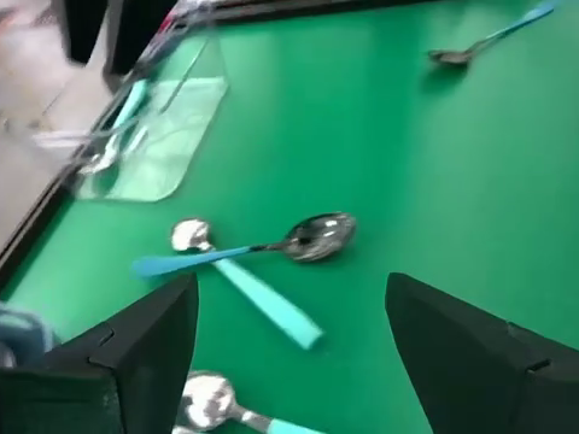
1. Give the 3D distance separating the surface at (548, 303) and the surface at (381, 192). (Unit: centimetres) Tell me briefly.
It's about 15.2 cm.
2. is the surface at (450, 197) more distant from the lens than the surface at (568, 35)
Return a boolean.
false
3. is the surface at (548, 303) behind the surface at (205, 269) depth-wise
Return a boolean.
false
4. What is the direct line distance between the surface at (177, 30) and the surface at (450, 197)? (Unit: centimetres) Tell me briefly.
They're about 55.5 cm apart.
5. Which object lies further away from the lens, the surface at (177, 30) or the surface at (381, 192)? Tell me briefly.
That's the surface at (177, 30).
6. Give me the depth of the surface at (118, 59). (Unit: centimetres) Tell me briefly.
Maybe 19.4 cm.
